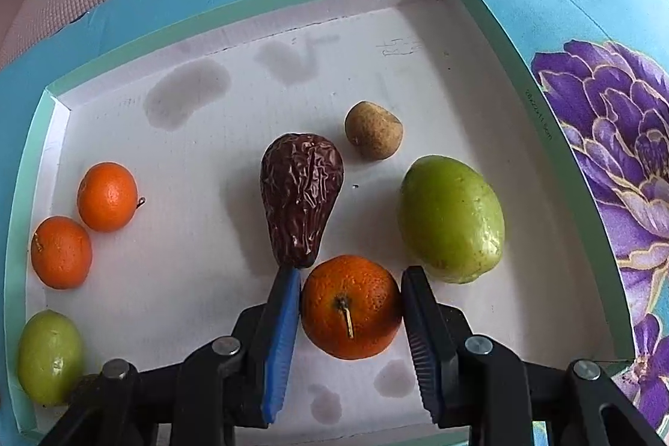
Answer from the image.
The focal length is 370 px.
Between the green fruit at (450,215) and the tray at (190,104), how far is it? Use centimeters. Round it.

16 cm.

How wide is the green fruit at (450,215) where the fingers would close on it? Use centimeters. Round it.

4 cm.

From the camera, how far is the small round brown fruit at (373,128)? Use centimeters. Round it.

15 cm.

I'm about to grab the small round brown fruit at (373,128). How wide is it? Use centimeters. Round it.

3 cm.

